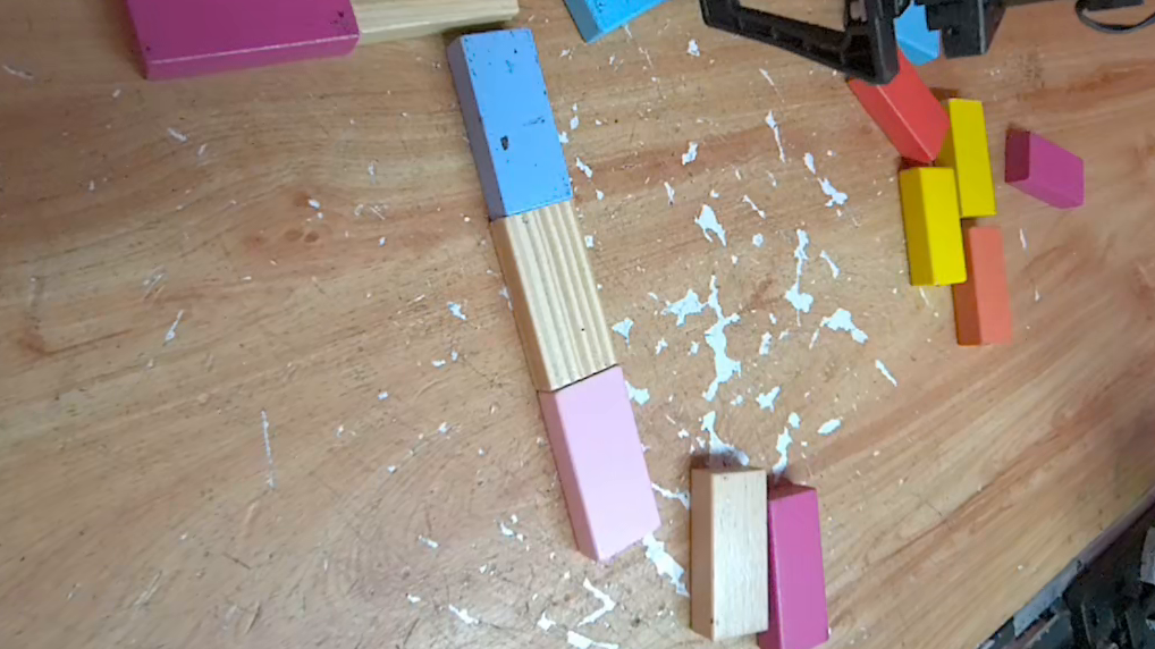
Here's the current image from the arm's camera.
Estimate the distance between the camera and the blue block at (503, 92). Give it in inches. -> 10.6 in
how wide is the pink block at (586, 413), more than 0.5 in? Write 1 for yes and 0 for no. -> 1
Next: overall length of the pink block at (586, 413). Give it in inches. -> 2.3 in
Can I get the width of the wood block at (540, 238)? Give it in inches. -> 1.2 in
how long the wood block at (540, 238) in real life
Give it in inches. -> 2.3 in
What distance separates the wood block at (540, 238) from the camera? Give it in inches. -> 10.7 in
